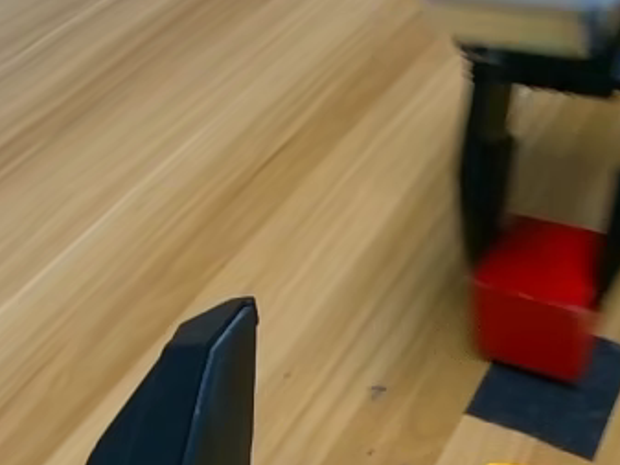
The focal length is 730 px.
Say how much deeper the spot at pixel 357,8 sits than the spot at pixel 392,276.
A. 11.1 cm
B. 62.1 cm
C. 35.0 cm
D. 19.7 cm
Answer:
D
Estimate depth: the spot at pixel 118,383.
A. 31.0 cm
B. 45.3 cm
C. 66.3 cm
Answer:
A
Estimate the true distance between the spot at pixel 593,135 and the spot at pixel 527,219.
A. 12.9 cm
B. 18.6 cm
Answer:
A
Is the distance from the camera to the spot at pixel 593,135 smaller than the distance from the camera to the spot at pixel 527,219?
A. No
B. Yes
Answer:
A
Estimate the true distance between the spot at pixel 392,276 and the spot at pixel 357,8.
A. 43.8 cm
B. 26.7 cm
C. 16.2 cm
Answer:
B
